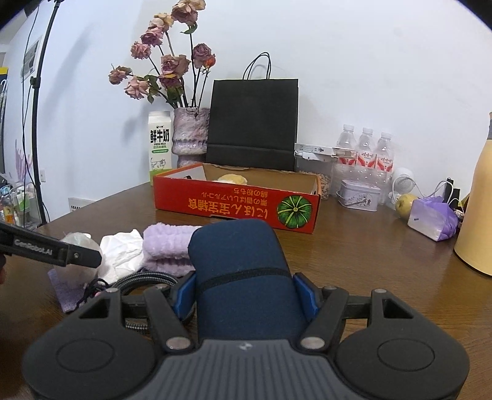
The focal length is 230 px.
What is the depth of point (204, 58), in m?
0.48
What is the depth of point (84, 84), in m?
0.79
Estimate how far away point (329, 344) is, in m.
0.06
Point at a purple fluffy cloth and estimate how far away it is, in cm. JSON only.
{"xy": [164, 249], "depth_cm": 22.3}
